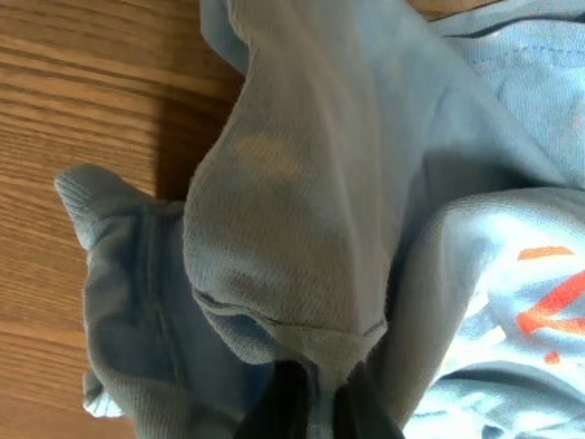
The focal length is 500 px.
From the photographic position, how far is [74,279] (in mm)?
258

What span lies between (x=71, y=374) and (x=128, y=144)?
17.2 centimetres

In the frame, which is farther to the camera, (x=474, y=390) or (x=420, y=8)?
(x=474, y=390)

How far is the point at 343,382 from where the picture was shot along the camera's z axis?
79 mm

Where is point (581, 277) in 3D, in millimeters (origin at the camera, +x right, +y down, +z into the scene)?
(108, 22, 182)

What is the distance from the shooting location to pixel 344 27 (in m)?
0.141

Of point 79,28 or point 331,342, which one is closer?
point 331,342

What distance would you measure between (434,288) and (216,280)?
3.82 inches

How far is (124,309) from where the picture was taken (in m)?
0.167

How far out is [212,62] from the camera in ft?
0.583

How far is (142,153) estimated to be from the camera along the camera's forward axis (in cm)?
20.6

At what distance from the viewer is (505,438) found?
0.222 meters

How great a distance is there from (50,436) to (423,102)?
0.340 m

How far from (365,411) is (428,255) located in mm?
105

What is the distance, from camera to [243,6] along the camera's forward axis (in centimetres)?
11.9

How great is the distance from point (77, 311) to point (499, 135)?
8.86 inches

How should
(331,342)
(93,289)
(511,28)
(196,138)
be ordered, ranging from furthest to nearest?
(196,138)
(93,289)
(511,28)
(331,342)

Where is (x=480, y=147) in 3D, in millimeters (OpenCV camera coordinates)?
(64, -24, 166)

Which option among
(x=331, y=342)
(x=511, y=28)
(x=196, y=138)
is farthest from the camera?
(x=196, y=138)

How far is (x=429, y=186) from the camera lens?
0.558ft

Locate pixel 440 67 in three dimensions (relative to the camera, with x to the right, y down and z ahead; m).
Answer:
(0.048, -0.049, 0.157)

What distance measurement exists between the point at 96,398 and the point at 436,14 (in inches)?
9.59

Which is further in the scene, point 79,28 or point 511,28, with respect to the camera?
point 79,28
